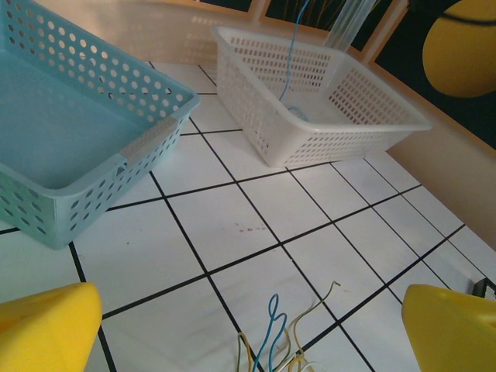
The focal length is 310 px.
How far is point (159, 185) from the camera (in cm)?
34.6
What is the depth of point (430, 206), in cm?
54.6
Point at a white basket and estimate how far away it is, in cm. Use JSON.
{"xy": [310, 124], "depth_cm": 35.3}
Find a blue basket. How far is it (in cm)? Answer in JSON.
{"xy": [70, 147], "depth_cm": 33.2}
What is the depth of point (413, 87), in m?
0.641
